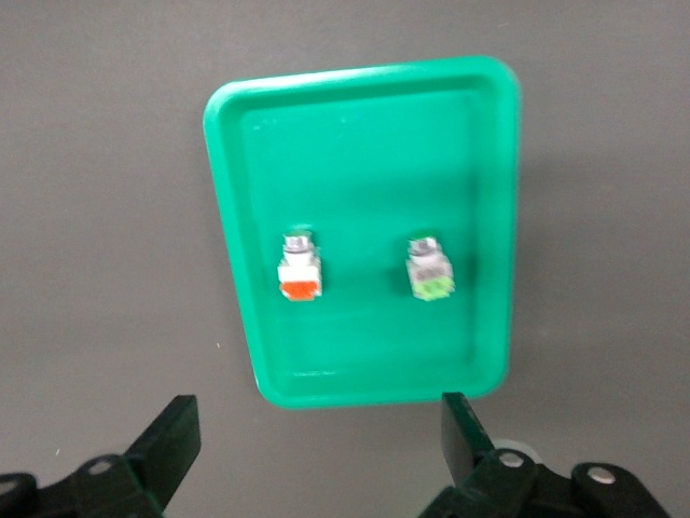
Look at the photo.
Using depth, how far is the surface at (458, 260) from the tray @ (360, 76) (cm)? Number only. 19.9
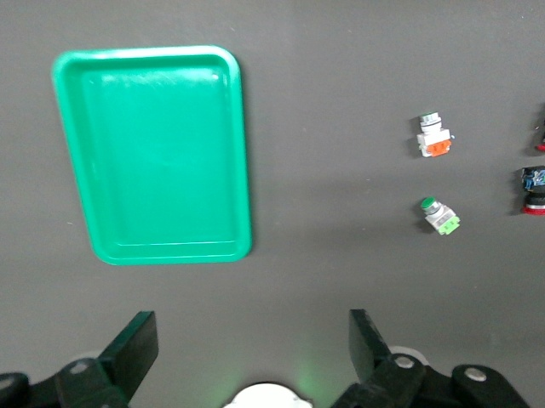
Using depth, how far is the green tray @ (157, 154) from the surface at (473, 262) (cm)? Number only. 57.6
